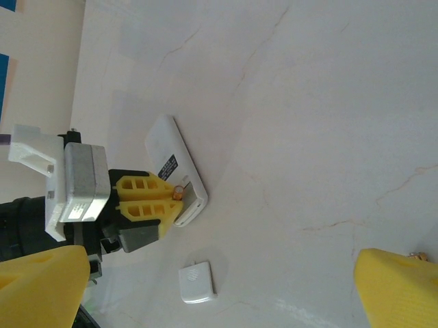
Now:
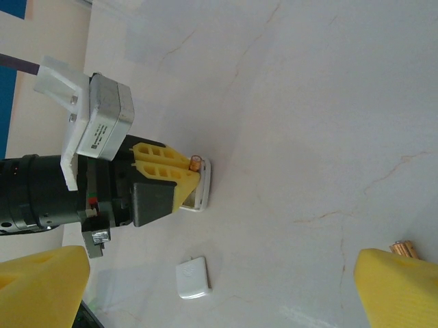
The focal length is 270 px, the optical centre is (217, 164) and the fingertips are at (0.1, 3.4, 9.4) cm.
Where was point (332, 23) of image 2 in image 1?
[345, 29]
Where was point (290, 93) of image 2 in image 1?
[299, 99]
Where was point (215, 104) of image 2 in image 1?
[220, 106]
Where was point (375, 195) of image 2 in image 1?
[388, 206]
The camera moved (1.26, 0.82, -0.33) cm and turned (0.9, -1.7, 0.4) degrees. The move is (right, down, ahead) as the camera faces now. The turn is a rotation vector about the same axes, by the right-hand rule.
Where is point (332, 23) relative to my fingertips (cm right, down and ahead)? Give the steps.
Same point in image 1: (345, 29)
Lens distortion: small
Corrected for the turn = (345, 29) rotated by (-0.9, 1.7, -0.4) degrees = (353, 31)
Shift in x = 353 - 332 = 21 px
Pixels from centre = 353 - 217 = 136 px
Depth = (focal length * move right - pixels from centre * move ahead) / shift = (270 * 1.26 - 136 * (-0.33)) / 21 = (340.2 - (-44.88)) / 21 = 385.08 / 21 = 18.3 cm
Right of the camera ~ 7.9 cm
Down from the camera ~ -9.7 cm
From the fingertips = (right, down, depth) - fingertips = (7.9, -9.7, 18.3) - (0.1, 3.4, 9.4) = (7.8, -13.1, 8.9) cm
Between the fingers? no
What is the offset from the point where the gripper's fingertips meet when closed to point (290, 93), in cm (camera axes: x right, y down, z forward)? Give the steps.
Same point in image 1: (299, 99)
Lens distortion: small
Corrected for the turn = (299, 99) rotated by (-0.9, 1.7, -0.4) degrees = (307, 102)
Shift in x = 307 - 290 = 17 px
Pixels from centre = 307 - 217 = 90 px
Depth = (focal length * move right - pixels from centre * move ahead) / shift = (270 * 1.26 - 90 * (-0.33)) / 17 = (340.2 - (-29.7)) / 17 = 369.9 / 17 = 21.8 cm
Right of the camera = (x - centre x) * depth / focal length = (290 - 217) * 21.8 / 270 = 5.9 cm
Down from the camera = (y - centre y) * depth / focal length = (93 - 164) * 21.8 / 270 = -5.7 cm
From the fingertips = (right, down, depth) - fingertips = (5.9, -5.7, 21.8) - (0.1, 3.4, 9.4) = (5.8, -9.1, 12.4) cm
Between the fingers? no
